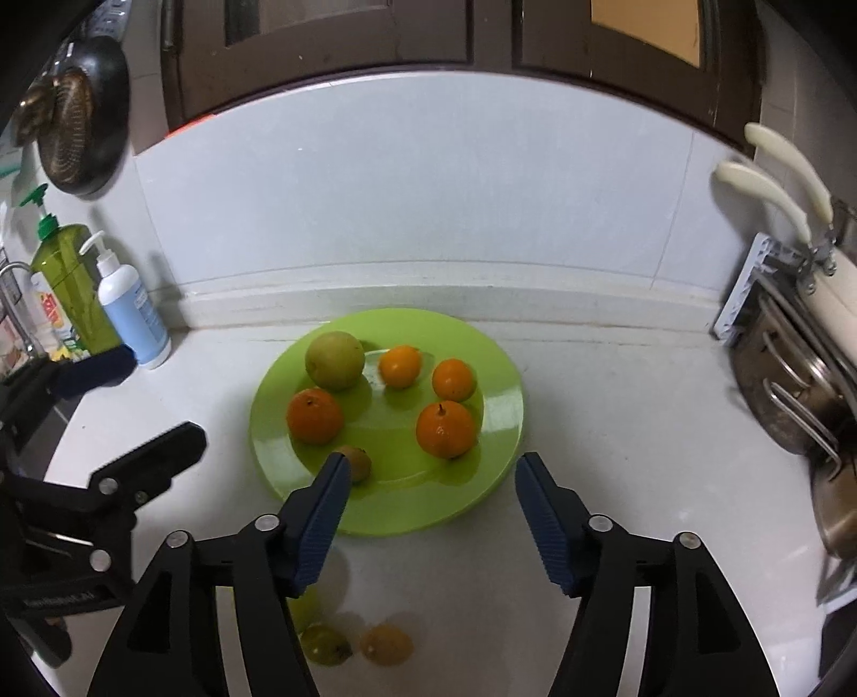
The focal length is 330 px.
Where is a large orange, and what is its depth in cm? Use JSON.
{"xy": [314, 415], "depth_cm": 22.3}
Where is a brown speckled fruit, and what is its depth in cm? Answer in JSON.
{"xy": [385, 644], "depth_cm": 12.9}
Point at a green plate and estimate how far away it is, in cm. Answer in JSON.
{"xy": [412, 490], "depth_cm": 21.0}
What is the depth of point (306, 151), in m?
0.233
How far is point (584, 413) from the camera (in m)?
0.265
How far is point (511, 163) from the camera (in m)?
0.242
